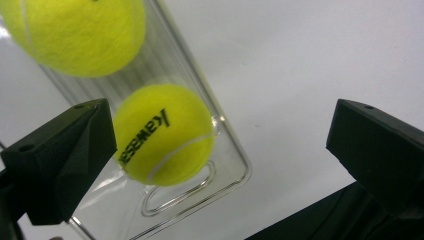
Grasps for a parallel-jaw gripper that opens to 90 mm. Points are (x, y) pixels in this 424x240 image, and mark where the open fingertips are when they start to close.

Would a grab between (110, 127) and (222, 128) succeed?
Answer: Yes

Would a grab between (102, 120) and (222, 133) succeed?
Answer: Yes

